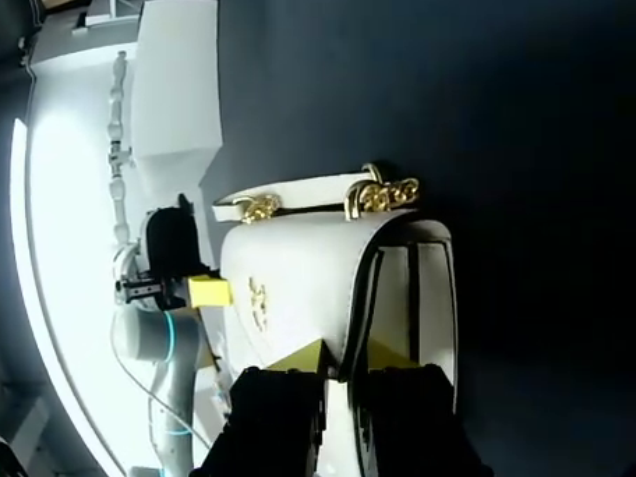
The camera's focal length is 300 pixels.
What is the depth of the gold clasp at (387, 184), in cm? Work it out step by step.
Real span ≈ 3.2 cm
Edges: (344, 195), (413, 178)
Span in pixels = sqrt((413 - 344)^2 + (195 - 178)^2) = 71 px
Distance from the camera = focal length * real span / span in pixels = 300 * 3.2 / 71 = 13.5 cm
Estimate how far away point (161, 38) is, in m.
0.341
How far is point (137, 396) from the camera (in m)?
1.734
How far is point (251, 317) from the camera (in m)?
0.192
